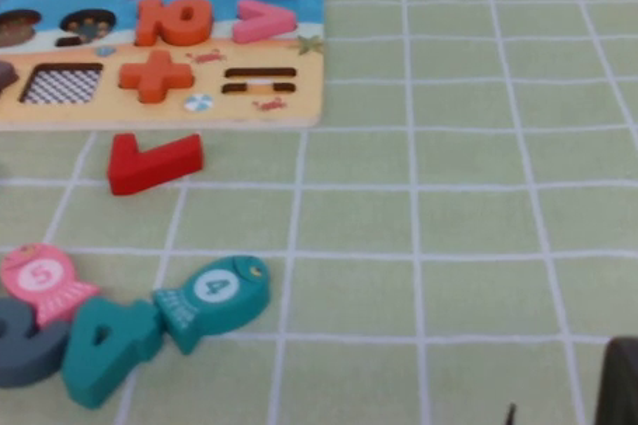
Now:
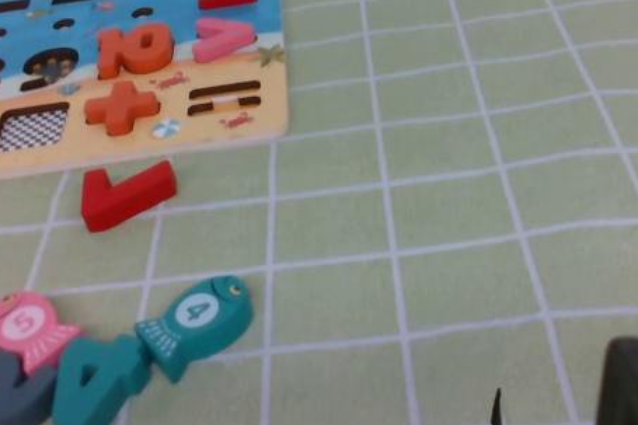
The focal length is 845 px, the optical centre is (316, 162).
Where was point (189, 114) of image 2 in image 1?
[223, 92]
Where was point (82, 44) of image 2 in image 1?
[120, 8]
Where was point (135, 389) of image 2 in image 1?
[146, 355]
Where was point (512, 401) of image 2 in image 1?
[526, 418]
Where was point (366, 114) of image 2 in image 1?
[400, 116]
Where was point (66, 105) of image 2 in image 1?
[100, 67]
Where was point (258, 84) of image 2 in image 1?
[294, 72]
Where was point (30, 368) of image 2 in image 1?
[43, 320]
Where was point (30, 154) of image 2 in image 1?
[59, 110]
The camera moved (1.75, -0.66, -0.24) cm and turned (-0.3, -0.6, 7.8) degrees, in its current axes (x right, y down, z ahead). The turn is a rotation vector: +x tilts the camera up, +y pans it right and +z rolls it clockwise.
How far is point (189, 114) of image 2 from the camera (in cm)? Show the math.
In image 1: (223, 92)
Lens distortion: small
Without the rotation = (223, 92) rotated by (0.3, 0.6, -7.8) degrees = (223, 100)
Shift in x = 223 - 189 = 34 px
Pixels from centre = 223 - 316 = -93 px
Depth = (focal length · move right - pixels from centre · move ahead) / shift = (845 · 1.75 - (-93) · (-0.24)) / 34 = (1478.75 - 22.32) / 34 = 1456.43 / 34 = 42.8 cm
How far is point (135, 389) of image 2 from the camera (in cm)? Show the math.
In image 1: (146, 355)
Lens distortion: small
Without the rotation = (146, 355) rotated by (0.3, 0.6, -7.8) degrees = (183, 371)
Shift in x = 183 - 135 = 48 px
Pixels from centre = 183 - 316 = -133 px
Depth = (focal length · move right - pixels from centre · move ahead) / shift = (845 · 1.75 - (-133) · (-0.24)) / 48 = (1478.75 - 31.92) / 48 = 1446.83 / 48 = 30.1 cm
